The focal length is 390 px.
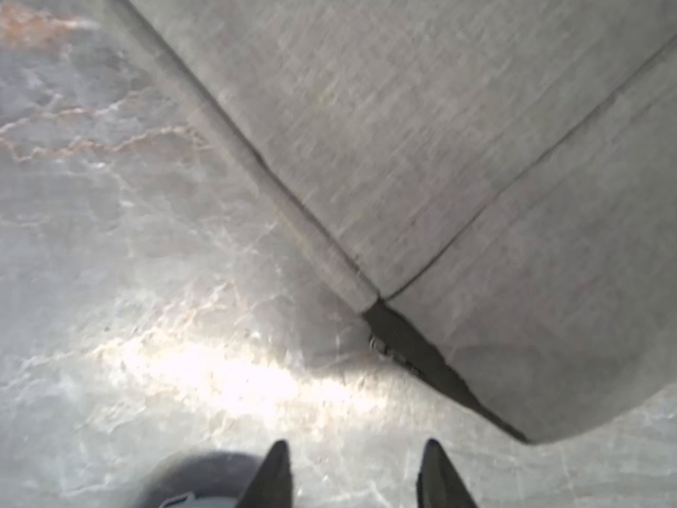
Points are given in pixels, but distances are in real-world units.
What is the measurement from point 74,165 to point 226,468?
0.347 ft

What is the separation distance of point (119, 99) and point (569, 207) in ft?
0.455

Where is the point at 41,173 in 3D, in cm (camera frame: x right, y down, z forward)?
(-9.3, -2.4, 12.5)

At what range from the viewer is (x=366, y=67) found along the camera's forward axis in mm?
111

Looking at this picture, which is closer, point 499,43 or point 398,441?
point 499,43

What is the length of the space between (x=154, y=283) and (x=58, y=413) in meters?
0.056

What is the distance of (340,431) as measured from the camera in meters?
0.135

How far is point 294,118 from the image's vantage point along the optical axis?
117mm

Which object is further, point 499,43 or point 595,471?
point 595,471

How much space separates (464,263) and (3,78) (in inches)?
5.91

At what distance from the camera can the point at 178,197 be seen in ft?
0.408

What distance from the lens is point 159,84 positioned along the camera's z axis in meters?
0.119

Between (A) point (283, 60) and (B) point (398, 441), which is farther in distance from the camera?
(B) point (398, 441)

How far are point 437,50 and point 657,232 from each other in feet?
0.274

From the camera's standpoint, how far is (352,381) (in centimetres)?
13.2

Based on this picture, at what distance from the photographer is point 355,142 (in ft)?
0.383

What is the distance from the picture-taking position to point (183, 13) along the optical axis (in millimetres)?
114

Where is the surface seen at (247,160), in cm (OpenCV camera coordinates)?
(-2.8, -2.7, 12.1)

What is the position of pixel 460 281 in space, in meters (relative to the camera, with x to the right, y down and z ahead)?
(0.039, 0.008, 0.124)

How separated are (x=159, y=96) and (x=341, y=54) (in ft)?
0.185

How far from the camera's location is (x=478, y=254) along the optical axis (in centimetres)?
12.1
